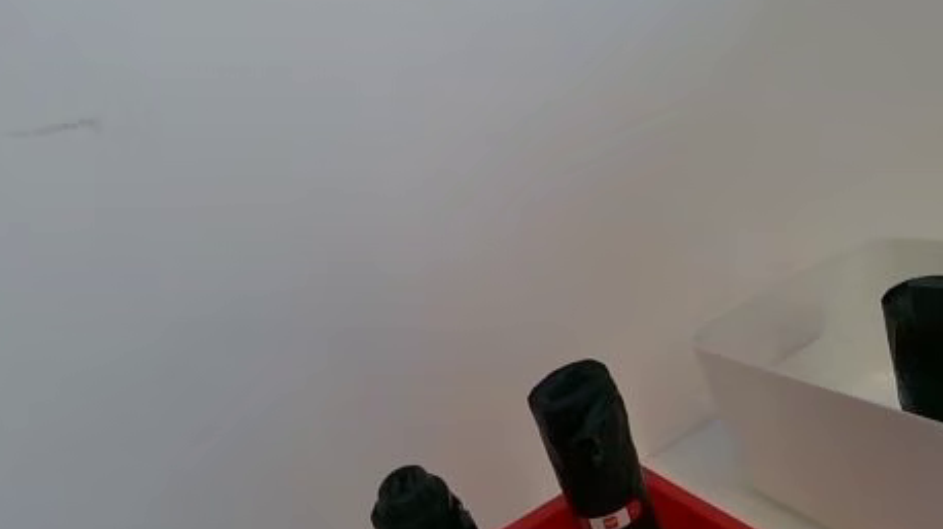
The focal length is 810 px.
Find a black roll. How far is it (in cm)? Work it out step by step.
Pixel: (577, 404)
Edge pixels: (576, 515), (645, 488)
Apparent span = √((645 - 576)² + (515 - 488)²) = 74 px
Physical span ≈ 3.8 cm
Depth = focal length · physical span / apparent span = 810 · 3.8 / 74 = 41.6 cm
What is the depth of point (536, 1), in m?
0.524
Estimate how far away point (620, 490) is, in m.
0.410
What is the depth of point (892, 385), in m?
0.607
